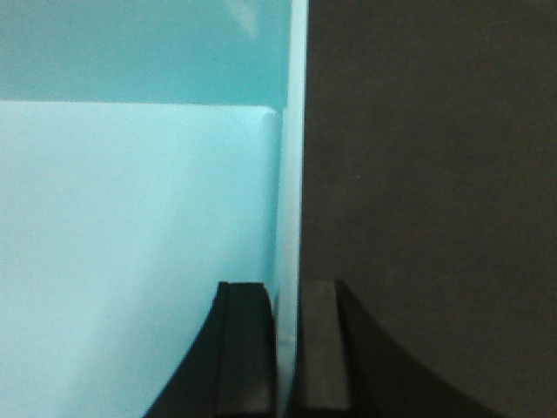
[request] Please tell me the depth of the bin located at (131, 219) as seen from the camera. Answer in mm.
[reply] Its depth is about 214 mm.
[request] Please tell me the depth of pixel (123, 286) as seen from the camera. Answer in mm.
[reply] Its depth is about 209 mm.
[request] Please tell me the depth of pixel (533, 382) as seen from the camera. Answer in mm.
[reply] Its depth is about 386 mm.
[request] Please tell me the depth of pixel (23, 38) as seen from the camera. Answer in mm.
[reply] Its depth is about 189 mm.
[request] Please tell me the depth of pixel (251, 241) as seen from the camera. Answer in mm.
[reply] Its depth is about 216 mm.
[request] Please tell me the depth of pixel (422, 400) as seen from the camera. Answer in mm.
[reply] Its depth is about 71 mm.
